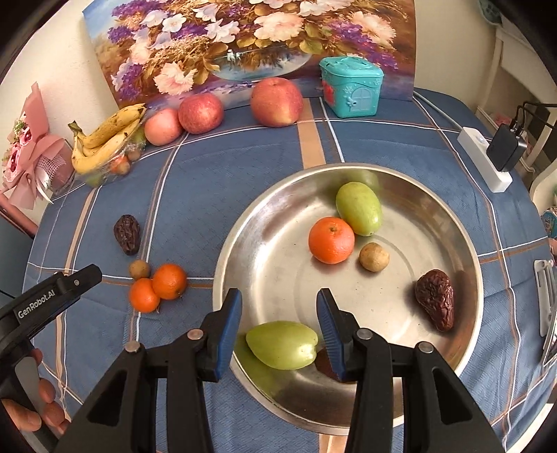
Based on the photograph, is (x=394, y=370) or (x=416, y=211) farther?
(x=416, y=211)

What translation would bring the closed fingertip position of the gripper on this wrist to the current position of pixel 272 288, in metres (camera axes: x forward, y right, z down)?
(0.055, -0.006, 0.007)

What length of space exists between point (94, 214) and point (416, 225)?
1.586ft

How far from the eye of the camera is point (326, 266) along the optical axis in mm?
186

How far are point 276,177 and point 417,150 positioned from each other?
19.5 cm

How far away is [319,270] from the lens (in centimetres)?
18.6

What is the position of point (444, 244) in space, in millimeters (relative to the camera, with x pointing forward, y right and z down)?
(159, 160, 4)

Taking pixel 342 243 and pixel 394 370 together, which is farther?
pixel 342 243

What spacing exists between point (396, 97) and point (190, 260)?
1.406 ft

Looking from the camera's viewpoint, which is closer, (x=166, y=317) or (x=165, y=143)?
(x=166, y=317)

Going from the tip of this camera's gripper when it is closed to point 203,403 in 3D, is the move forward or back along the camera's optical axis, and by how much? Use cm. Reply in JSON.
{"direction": "back", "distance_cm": 8.2}

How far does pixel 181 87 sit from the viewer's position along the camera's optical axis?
11.32 inches

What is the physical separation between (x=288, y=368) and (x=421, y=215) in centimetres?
18.2

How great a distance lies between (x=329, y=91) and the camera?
25.7cm

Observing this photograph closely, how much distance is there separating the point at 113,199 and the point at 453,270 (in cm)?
47.7

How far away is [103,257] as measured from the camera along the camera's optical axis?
0.235m

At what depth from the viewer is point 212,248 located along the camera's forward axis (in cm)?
21.1

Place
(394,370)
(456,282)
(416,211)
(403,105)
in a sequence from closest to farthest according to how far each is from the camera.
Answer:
(394,370), (456,282), (416,211), (403,105)

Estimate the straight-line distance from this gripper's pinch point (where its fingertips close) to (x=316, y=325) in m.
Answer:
0.059

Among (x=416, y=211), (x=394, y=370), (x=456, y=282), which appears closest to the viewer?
(x=394, y=370)

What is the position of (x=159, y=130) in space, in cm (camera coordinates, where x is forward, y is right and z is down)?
(28.7, -20.0, -18.3)

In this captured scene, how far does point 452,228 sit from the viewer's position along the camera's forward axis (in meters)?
0.151

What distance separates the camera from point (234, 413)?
0.453 ft

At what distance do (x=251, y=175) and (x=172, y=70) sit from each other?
0.275 metres

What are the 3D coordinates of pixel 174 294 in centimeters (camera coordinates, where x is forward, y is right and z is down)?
(17.8, -9.6, 5.2)

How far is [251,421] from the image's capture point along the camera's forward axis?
133 mm

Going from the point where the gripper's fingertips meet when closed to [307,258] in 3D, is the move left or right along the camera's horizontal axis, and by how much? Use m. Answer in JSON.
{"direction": "right", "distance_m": 0.026}
